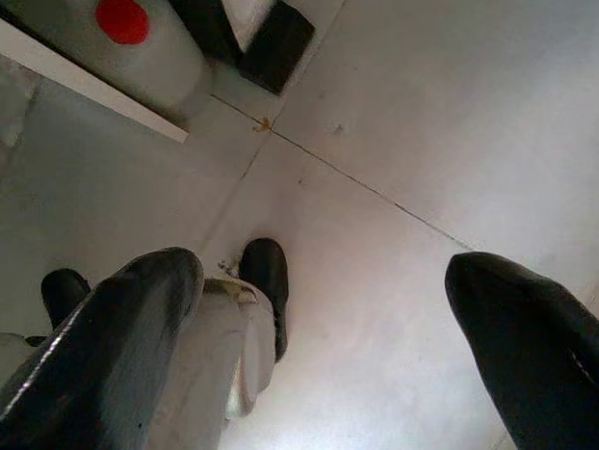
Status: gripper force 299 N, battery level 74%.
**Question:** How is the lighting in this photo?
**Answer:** Dim and uneven, brighter toward the bottom

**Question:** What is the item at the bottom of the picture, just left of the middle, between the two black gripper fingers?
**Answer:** A person's leg and shoe

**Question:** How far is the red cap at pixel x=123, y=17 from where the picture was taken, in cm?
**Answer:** roughly 37.8 cm

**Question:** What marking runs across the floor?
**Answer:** Thin dark lines, like tile joints

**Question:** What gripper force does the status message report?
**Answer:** The status message reports a gripper force of 299 N.

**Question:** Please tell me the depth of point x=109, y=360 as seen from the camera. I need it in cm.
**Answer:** roughly 6.1 cm

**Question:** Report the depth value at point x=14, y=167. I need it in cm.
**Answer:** roughly 63.1 cm

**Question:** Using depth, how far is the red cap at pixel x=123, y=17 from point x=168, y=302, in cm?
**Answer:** roughly 39.4 cm

